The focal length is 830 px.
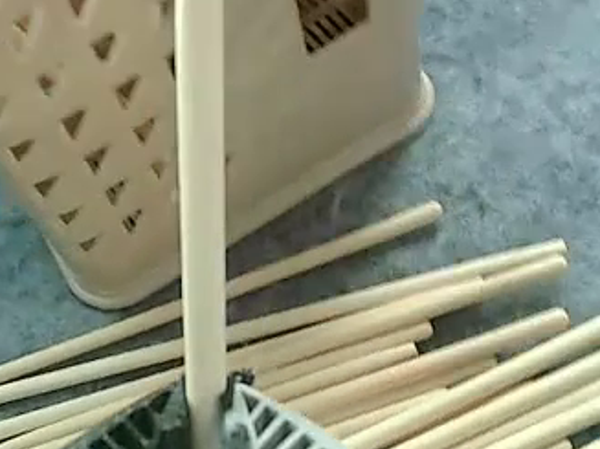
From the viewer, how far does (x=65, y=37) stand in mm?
189

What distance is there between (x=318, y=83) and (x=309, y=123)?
1.6cm

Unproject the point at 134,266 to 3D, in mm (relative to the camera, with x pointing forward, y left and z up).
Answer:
(264, 53, -14)

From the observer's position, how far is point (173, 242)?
0.267 meters

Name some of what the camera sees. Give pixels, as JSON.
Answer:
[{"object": "single wooden chopstick", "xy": [200, 114]}]

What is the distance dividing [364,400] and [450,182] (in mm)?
83

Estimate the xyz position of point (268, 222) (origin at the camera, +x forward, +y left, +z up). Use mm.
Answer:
(283, 11, 1)

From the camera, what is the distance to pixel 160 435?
0.120 meters

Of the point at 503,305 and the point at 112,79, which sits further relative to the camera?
the point at 503,305

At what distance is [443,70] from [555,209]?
0.226 ft

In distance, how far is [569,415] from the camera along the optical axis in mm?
227

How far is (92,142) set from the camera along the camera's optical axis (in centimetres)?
21.7

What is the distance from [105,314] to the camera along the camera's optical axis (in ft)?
0.899

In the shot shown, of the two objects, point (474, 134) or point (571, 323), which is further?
point (474, 134)

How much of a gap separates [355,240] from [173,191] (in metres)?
0.061

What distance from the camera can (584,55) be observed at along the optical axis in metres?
0.300

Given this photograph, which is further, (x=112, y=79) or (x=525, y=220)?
(x=525, y=220)

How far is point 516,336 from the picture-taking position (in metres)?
0.241
